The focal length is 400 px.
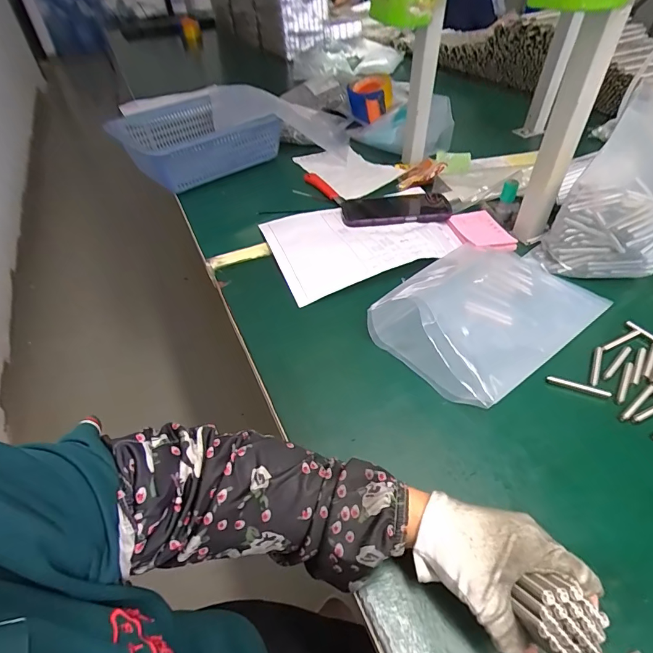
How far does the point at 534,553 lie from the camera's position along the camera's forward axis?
25.2 cm

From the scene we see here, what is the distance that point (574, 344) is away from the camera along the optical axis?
45.1 cm

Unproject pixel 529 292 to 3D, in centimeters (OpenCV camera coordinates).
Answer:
(25.7, -4.3, 51.0)

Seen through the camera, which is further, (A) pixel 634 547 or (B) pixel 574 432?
(B) pixel 574 432

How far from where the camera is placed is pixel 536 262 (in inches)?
22.34

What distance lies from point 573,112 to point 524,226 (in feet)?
0.53

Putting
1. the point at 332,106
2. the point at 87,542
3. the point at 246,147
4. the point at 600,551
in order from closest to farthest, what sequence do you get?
the point at 87,542, the point at 600,551, the point at 246,147, the point at 332,106

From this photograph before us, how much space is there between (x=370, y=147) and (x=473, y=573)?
2.652 ft

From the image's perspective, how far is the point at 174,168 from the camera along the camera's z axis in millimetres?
706

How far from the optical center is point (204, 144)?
0.72 m

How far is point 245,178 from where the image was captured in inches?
32.37

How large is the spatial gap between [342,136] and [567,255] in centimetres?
58.3

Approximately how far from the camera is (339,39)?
5.505 feet

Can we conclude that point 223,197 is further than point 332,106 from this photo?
No

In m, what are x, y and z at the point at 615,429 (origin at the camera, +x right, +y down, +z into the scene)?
(0.278, 0.099, 0.388)

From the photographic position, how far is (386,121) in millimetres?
821

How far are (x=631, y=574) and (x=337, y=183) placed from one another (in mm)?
672

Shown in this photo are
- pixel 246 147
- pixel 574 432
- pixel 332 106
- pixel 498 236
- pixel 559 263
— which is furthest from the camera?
pixel 332 106

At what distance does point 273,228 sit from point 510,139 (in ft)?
3.31

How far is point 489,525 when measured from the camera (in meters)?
0.27

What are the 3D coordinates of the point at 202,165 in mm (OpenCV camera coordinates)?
(-226, -293, 734)

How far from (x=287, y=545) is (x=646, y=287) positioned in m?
0.55

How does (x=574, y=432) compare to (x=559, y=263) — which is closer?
(x=574, y=432)
